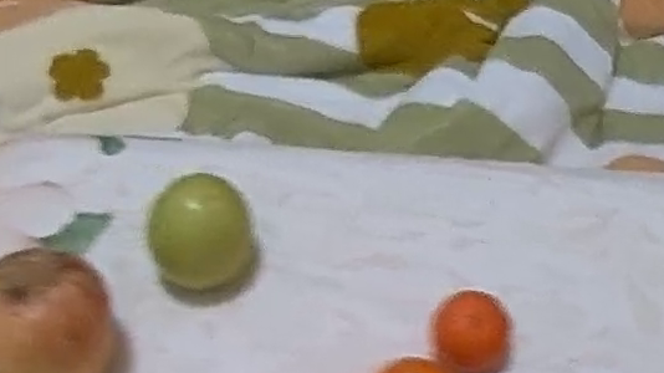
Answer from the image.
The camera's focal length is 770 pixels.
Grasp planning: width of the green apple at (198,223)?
0.049 meters

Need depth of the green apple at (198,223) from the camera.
0.342 meters

